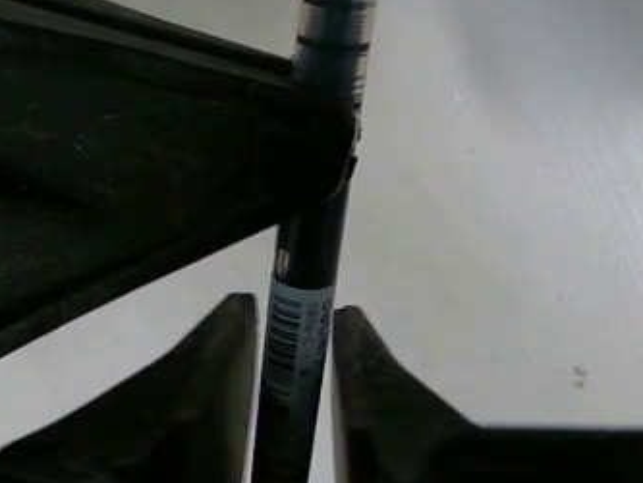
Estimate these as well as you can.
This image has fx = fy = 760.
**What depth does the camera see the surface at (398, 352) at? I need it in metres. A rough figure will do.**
Maybe 0.31 metres.

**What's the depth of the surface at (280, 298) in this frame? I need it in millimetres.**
That's 110 millimetres.

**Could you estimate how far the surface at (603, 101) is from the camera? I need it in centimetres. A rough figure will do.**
It's roughly 24 centimetres from the lens.

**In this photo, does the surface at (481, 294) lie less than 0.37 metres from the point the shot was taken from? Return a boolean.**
True

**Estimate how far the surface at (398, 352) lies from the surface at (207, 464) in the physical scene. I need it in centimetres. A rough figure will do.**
About 24 centimetres apart.

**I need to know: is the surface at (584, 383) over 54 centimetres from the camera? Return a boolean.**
False

